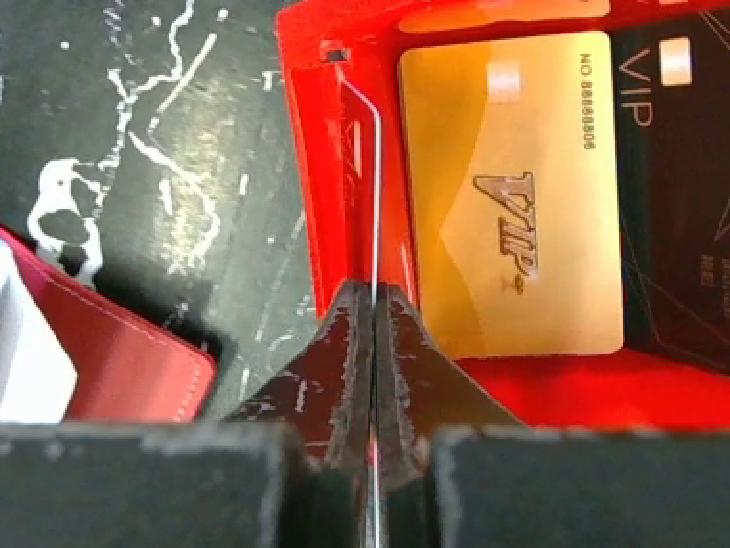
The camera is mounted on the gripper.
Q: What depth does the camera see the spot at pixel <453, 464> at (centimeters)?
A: 3.5 cm
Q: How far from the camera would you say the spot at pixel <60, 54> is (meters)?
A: 0.223 m
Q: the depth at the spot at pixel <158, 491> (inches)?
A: 1.3 in
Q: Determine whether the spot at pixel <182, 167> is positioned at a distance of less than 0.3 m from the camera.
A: yes
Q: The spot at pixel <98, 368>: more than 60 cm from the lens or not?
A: no
